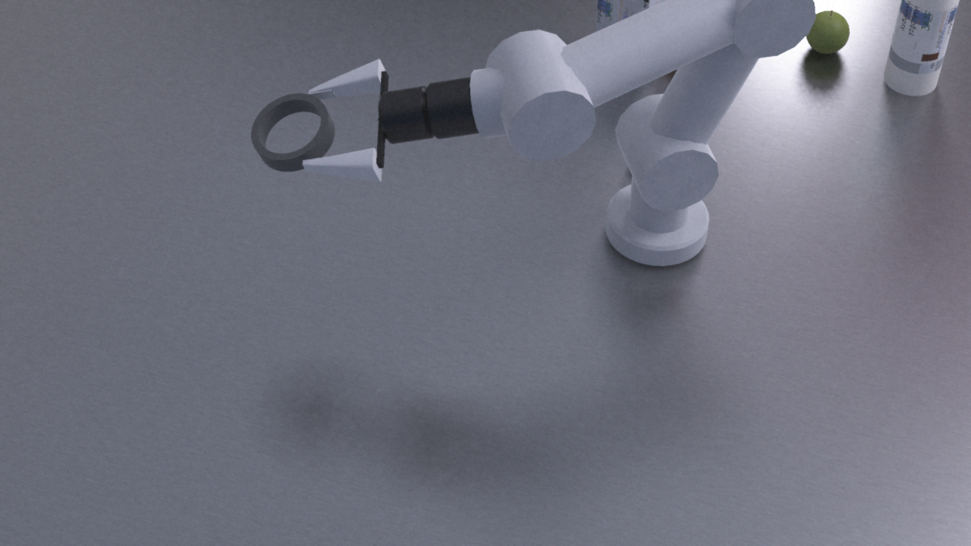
The depth of pixel (688,379) is 2.08 meters.
Of pixel (623,13) and pixel (633,16), the more distant from the viewpoint is pixel (623,13).
The actual distance between pixel (314,502) and pixel (709,127) is close to 0.65 meters.
The photo places pixel (709,127) at a depth of 2.10 meters.
The distance from the camera to pixel (314,502) is 1.94 meters.
Pixel (411,365) and pixel (633,16) sit about 0.49 meters from each other.
